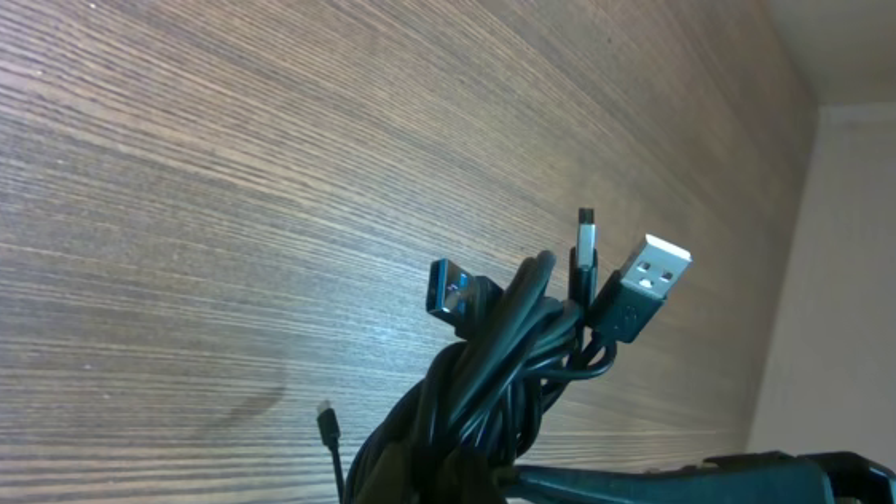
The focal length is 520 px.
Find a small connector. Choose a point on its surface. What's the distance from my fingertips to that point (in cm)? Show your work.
Where the fingertips would meet: pixel (431, 471), depth ~ 9.5 cm
Small connector: pixel (635, 292), depth ~ 13.8 cm
Ahead = object depth - fingertip depth = 13.8 - 9.5 = 4.3 cm
Right of the fingertips ~ 5.4 cm
Down from the fingertips ~ -3.3 cm
Straight-line distance = sqrt(ahead**2 + right**2 + down**2) = sqrt(4.3**2 + 5.4**2 + (-3.3)**2) = 7.7 cm
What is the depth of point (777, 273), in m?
0.76
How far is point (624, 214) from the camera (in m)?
0.46
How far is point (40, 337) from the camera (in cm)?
19.9
